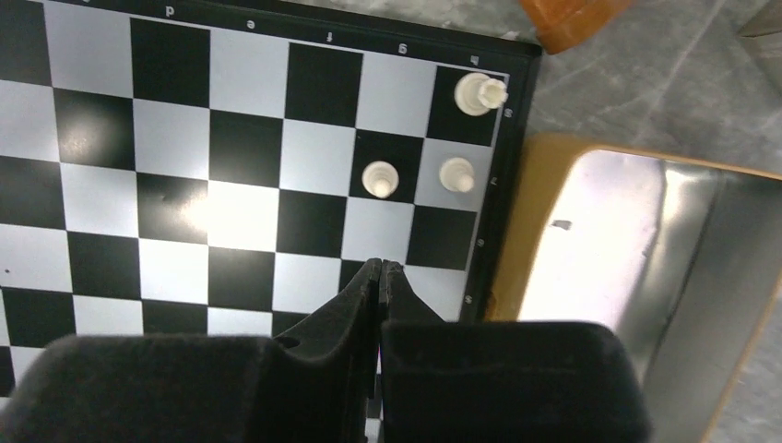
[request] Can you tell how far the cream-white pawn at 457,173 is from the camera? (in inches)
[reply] 7 inches
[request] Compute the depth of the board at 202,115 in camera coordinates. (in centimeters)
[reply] 17 centimeters
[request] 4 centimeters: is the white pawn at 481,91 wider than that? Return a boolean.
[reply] false
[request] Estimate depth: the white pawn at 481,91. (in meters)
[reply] 0.15 meters
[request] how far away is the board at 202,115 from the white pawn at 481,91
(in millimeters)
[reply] 118 millimeters
